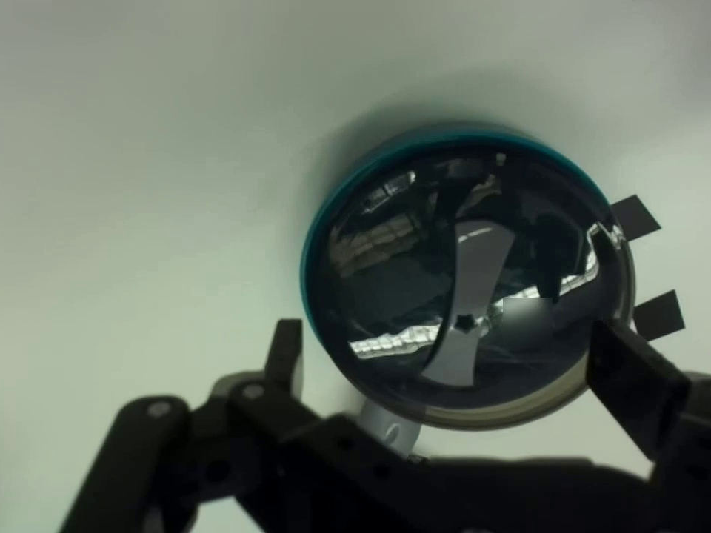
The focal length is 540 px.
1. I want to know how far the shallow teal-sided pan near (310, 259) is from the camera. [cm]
Roughly 19.0 centimetres.
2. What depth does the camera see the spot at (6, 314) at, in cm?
Close to 24.3 centimetres.
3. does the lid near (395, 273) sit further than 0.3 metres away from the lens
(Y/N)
N
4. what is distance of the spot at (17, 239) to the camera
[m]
It's roughly 0.224 metres from the lens.
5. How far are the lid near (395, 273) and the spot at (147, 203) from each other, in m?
Just about 0.104 metres.
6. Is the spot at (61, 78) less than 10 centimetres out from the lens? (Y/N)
N
